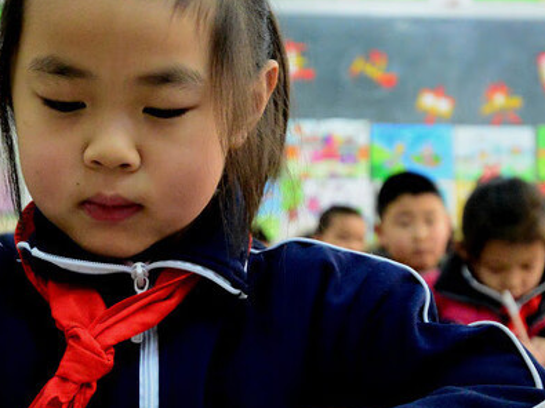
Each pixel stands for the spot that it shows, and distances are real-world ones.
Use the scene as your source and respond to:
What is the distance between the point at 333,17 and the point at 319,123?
526 millimetres

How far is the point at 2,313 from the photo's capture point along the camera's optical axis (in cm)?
97

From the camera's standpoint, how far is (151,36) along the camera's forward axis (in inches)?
34.4

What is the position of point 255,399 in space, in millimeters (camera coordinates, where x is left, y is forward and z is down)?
(14, 973, 163)

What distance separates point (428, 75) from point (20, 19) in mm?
5020

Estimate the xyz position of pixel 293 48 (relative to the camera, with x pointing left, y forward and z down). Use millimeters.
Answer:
(-96, 5691, -737)

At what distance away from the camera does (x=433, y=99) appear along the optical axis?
5868 millimetres

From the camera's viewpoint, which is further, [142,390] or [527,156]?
[527,156]

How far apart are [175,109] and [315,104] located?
16.2 ft

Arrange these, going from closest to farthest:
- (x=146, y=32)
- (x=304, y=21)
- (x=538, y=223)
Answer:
(x=146, y=32) < (x=538, y=223) < (x=304, y=21)

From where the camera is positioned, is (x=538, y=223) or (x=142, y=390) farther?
(x=538, y=223)

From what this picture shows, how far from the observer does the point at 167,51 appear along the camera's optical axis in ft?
2.88

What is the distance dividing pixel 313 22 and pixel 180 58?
5034mm

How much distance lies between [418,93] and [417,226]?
2.22 metres

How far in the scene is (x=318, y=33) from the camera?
584 centimetres

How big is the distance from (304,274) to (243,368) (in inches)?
4.4

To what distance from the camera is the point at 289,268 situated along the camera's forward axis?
1.05 metres

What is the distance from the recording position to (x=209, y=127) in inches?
36.1

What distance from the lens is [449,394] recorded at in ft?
2.80

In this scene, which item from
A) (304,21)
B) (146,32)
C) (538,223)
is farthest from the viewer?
(304,21)

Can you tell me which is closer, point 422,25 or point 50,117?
point 50,117

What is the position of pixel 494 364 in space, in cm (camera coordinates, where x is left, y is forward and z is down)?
(-17, 92, 13)

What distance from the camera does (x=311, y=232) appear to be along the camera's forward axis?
5.59 metres
